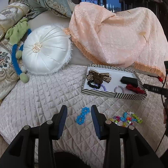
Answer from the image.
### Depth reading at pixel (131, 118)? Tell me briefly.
Somewhere near 254 mm.

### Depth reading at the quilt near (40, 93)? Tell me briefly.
Somewhere near 357 mm.

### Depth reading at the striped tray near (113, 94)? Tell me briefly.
Somewhere near 324 mm.

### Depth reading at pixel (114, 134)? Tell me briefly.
Somewhere near 58 mm.

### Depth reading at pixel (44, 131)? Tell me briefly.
Somewhere near 58 mm.

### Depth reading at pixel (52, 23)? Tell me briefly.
Somewhere near 447 mm.

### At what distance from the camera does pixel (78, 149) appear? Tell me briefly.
Somewhere near 182 mm.

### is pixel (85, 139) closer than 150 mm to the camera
no

